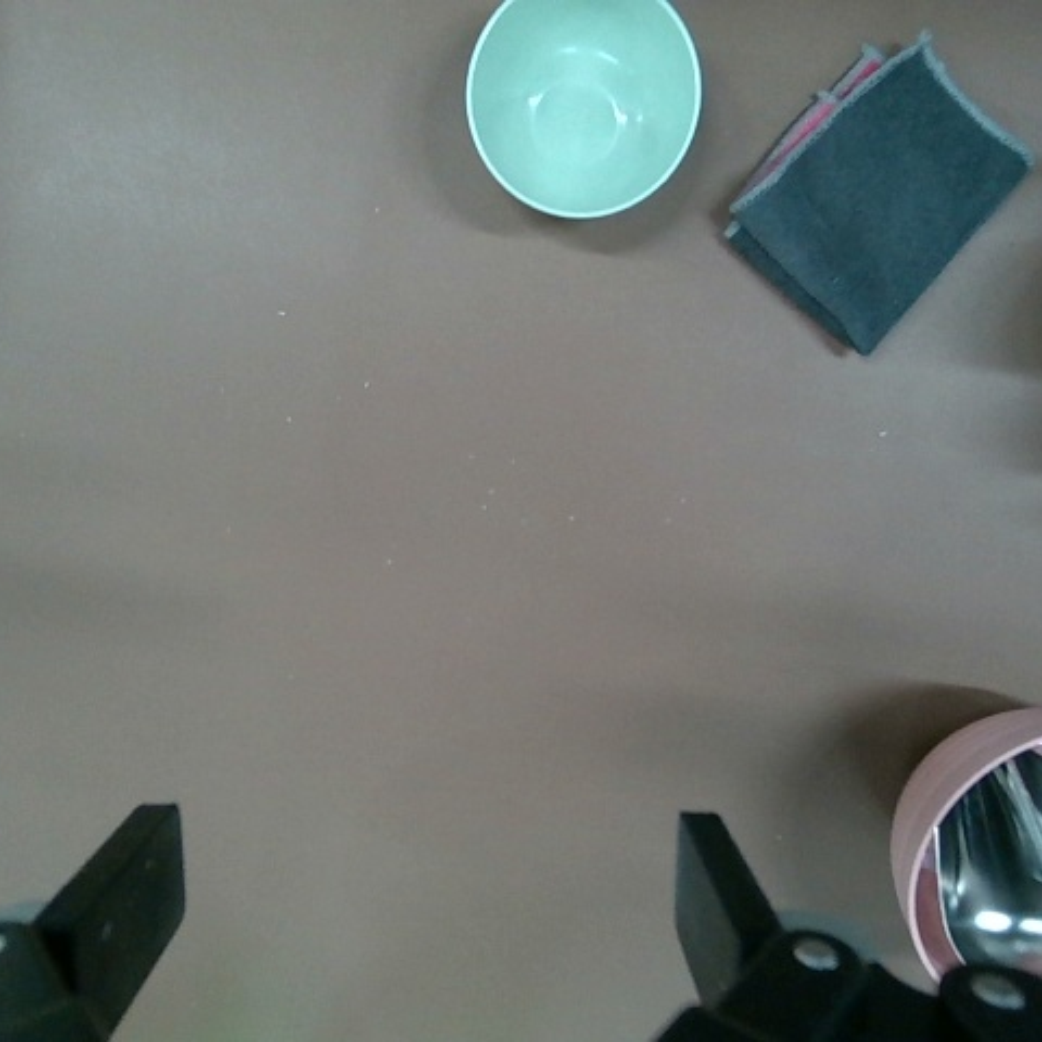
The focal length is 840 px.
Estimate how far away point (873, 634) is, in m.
0.538
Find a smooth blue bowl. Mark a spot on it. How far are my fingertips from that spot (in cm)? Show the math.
Where the fingertips would meet: pixel (436, 830), depth ≈ 16.4 cm
Smooth blue bowl: pixel (585, 92), depth ≈ 46.6 cm
Forward = object depth − fingertip depth = 46.6 − 16.4 = 30.2 cm
Right of the fingertips ≈ 6.3 cm
Down from the fingertips ≈ -30.1 cm
Distance = √(forward² + right² + down²) = √(30.2² + 6.3² + (-30.1)²) = 43.1 cm
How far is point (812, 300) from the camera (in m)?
0.485
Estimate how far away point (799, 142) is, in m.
0.463
